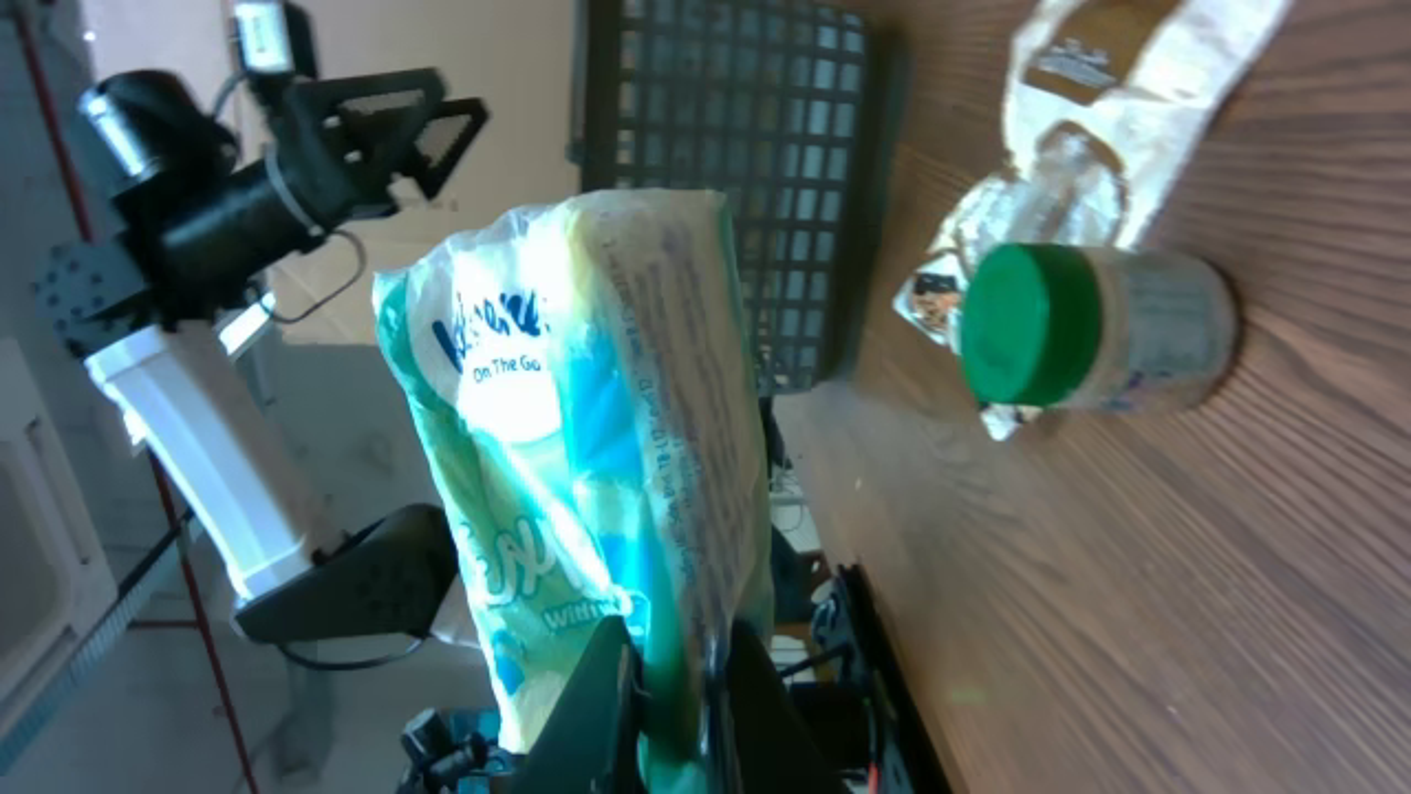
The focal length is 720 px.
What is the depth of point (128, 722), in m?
3.003
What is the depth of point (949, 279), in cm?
45.9
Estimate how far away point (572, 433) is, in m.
0.087
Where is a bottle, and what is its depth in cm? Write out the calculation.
Position in the image: (1099, 327)
Endpoints: (1094, 408), (1104, 249)
Apparent size = √((1104 − 1094)² + (408 − 249)²) = 159 px
True size ≈ 6.2 cm
Depth = focal length × true size ÷ apparent size = 720 × 6.2 ÷ 159 = 28.1 cm
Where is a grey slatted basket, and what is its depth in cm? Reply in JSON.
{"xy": [737, 102], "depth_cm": 58.4}
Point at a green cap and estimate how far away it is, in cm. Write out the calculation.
Position in the image: (1030, 318)
Endpoints: (1030, 245), (1030, 404)
Apparent size = 404 − 245 = 159 px
True size ≈ 6.1 cm
Depth = focal length × true size ÷ apparent size = 720 × 6.1 ÷ 159 = 27.6 cm
